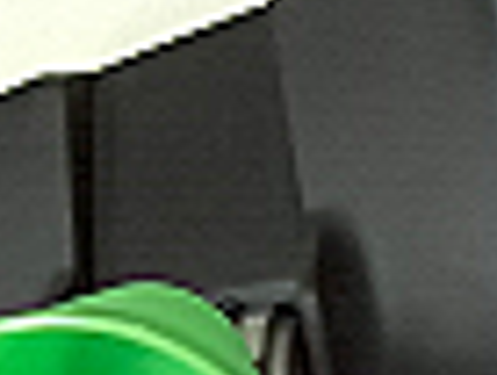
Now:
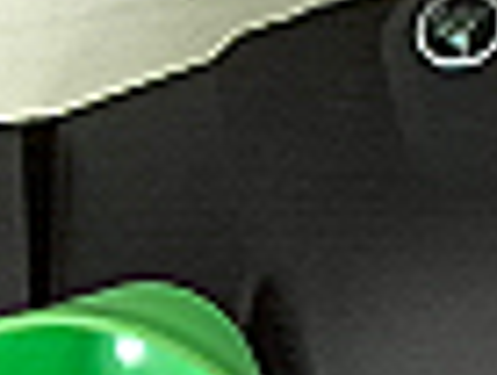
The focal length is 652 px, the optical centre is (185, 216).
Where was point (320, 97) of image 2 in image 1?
[386, 33]
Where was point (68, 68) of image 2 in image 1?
[104, 29]
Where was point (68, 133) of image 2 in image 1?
[114, 85]
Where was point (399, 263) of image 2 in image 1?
[475, 206]
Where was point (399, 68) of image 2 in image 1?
out of view
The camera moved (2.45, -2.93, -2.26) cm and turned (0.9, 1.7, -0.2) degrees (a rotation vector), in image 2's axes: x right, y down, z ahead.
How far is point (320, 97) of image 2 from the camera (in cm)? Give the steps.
Same point in image 1: (386, 33)
Lens distortion: small
Without the rotation = (386, 33) rotated by (-0.9, -1.7, 0.2) degrees = (365, 46)
Disparity in y = 46 - 97 = -51 px
Pixels from centre = 46 - 216 = -170 px
Depth = (focal length * move down - pixels from centre * move ahead) / disparity = (652 * (-2.93) - (-170) * (-2.26)) / (-51) = (-1910.36 - 384.2) / (-51) = -2294.56 / (-51) = 45.0 cm
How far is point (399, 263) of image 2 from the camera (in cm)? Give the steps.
Same point in image 1: (475, 206)
Lens distortion: small
Without the rotation = (475, 206) rotated by (-0.9, -1.7, 0.2) degrees = (452, 217)
Disparity in x = 452 - 399 = 53 px
Pixels from centre = 452 - 185 = 267 px
Depth = (focal length * move right - pixels from centre * move ahead) / disparity = (652 * 2.45 - 267 * (-2.26)) / 53 = (1597.4 - (-603.42)) / 53 = 2200.82 / 53 = 41.5 cm
